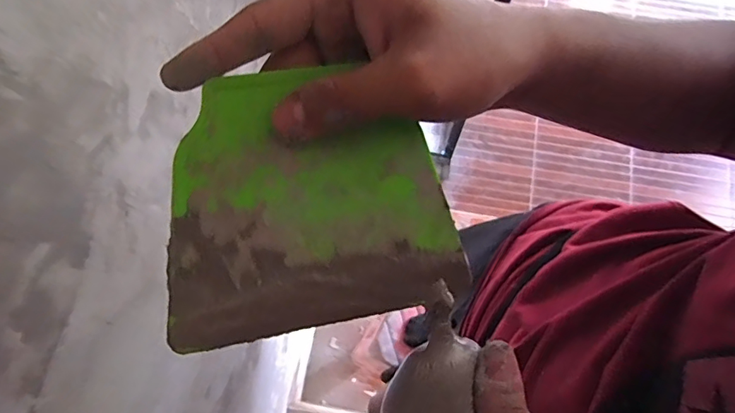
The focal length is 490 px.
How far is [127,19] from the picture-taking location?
0.306m

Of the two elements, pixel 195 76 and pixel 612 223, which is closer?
pixel 195 76

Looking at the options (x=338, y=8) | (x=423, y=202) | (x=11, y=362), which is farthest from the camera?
(x=11, y=362)

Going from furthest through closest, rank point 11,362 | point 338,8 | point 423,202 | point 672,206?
point 672,206 → point 11,362 → point 423,202 → point 338,8

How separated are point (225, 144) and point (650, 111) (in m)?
0.266

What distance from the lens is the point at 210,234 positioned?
0.196 meters

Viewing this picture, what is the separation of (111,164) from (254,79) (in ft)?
0.559

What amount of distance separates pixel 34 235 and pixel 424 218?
0.202 m

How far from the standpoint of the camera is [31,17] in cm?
23.0

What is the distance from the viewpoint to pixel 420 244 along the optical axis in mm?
215

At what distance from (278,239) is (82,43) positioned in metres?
0.169

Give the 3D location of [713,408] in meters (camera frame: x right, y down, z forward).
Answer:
(0.159, 0.093, 0.226)

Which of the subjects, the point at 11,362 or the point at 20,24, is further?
the point at 11,362

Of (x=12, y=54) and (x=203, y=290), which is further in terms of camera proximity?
(x=12, y=54)

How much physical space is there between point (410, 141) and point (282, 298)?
8.6cm

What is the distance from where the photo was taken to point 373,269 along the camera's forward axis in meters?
0.211

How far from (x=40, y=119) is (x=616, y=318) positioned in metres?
0.356

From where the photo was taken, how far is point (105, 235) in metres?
0.320

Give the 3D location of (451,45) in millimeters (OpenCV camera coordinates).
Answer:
(32, -62, 188)

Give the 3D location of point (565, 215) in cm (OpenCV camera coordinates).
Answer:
(20.7, 1.0, 51.5)

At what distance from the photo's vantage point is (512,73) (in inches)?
8.00

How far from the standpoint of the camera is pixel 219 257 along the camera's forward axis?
19.8 cm

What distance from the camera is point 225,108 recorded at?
0.644 feet
